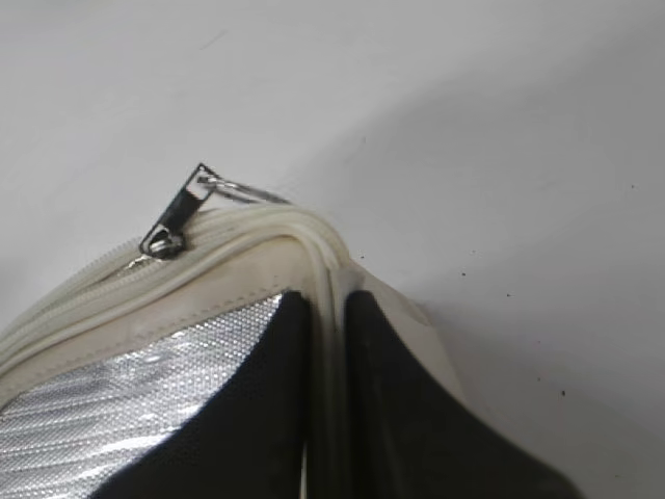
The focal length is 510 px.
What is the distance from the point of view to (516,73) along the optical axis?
0.690ft

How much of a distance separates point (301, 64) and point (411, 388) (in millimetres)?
213

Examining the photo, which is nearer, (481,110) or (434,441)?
(434,441)

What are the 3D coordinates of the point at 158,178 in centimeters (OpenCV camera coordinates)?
(-9.9, -2.9, 28.7)

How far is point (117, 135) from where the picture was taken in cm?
31.1

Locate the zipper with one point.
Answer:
[222,231]

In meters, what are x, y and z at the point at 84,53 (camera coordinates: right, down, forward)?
(-0.170, -0.120, 0.349)

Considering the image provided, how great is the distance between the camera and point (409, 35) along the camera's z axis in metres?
0.237

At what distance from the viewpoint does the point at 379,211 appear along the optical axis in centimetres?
21.9

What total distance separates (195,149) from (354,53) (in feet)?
0.327

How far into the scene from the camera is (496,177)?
7.98 inches

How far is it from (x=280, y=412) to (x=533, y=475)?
3.4 centimetres

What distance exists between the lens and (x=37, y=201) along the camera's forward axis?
0.333 meters

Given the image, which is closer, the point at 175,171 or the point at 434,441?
the point at 434,441

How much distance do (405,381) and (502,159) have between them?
0.471ft

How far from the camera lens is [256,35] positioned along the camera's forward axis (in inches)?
11.06

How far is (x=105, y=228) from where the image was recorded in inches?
11.79
